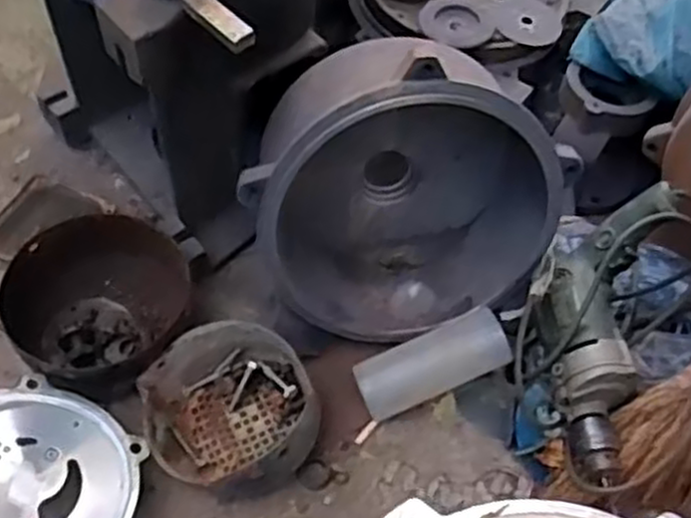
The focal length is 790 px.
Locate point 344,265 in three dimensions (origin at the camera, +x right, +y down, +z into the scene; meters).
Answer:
(-0.001, 0.008, 0.959)

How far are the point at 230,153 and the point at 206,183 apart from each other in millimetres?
47

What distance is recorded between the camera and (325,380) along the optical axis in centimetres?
89.2

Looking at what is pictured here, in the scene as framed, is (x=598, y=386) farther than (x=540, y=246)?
No

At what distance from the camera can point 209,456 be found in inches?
32.96

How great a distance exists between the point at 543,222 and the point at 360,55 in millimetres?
259

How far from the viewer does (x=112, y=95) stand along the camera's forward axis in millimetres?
1037

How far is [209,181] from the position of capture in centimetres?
91.4

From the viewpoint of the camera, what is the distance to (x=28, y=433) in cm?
78.2

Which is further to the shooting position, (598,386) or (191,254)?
(191,254)

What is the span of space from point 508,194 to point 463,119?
10.3 cm

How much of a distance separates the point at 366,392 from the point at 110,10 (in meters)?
0.44

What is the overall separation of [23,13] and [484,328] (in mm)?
898

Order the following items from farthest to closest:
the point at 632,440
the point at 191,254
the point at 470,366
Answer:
the point at 191,254
the point at 470,366
the point at 632,440

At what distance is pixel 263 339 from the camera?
33.31 inches

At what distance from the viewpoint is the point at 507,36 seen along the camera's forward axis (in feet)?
3.27

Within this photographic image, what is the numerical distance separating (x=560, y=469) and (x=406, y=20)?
0.58 m

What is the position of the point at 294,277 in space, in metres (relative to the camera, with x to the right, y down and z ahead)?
(-0.053, 0.019, 0.825)

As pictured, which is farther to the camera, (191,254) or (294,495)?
(191,254)

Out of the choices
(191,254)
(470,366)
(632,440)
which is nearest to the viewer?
(632,440)

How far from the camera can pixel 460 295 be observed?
92.5 cm

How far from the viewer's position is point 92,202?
101.1 centimetres

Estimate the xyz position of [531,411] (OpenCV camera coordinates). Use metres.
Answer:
(0.199, 0.163, 0.838)
